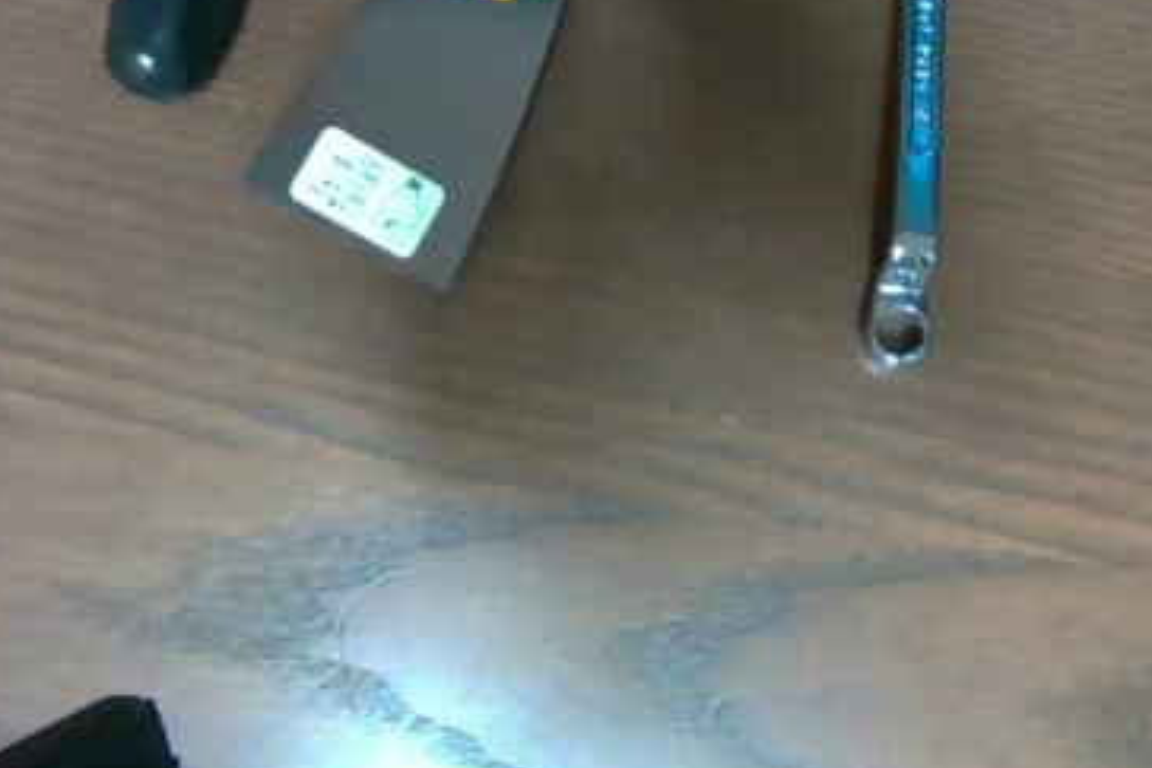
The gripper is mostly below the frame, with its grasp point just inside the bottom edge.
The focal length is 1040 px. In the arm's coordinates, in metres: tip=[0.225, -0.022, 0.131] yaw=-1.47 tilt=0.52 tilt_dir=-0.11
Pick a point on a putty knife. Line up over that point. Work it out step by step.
Putty knife: at (433, 128)
Going straight down, the gripper lands at: (597, 579)
Error right in the picture: about -0.039 m
Error up in the picture: about 0.100 m
Picture right, in the arm's axes = (cos(yaw), sin(yaw)) = (cos(-1.47), sin(-1.47)) = (0.101, -0.995)
Picture up, in the arm's axes = (-sin(yaw), cos(yaw)) = (0.995, 0.101)
Move = error right * picture right + error up * picture up = -0.039 * (0.101, -0.995) + 0.100 * (0.995, 0.101) = (0.096, 0.049) m
Target = tip + move = (0.225, -0.022) + (0.096, 0.049) = (0.321, 0.027) m
Length of the move = sqrt(0.096^2 + 0.049^2) = 0.108 m
Lined up before the move (within 0.02 m)? 0.108 >= 0.02, so no
